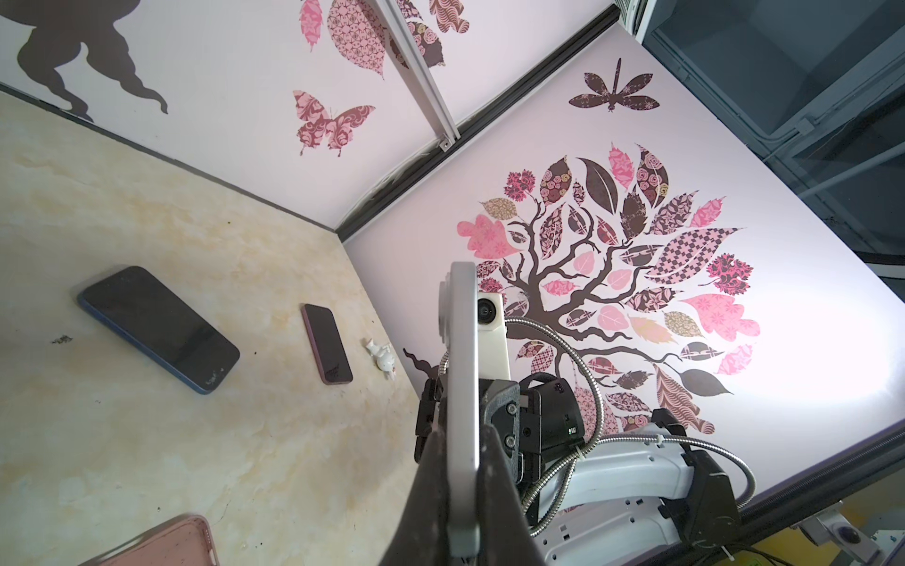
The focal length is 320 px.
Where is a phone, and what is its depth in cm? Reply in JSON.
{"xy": [130, 301], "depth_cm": 32.2}
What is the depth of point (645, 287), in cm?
72.6
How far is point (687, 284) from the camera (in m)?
0.705
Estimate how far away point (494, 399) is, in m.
0.210
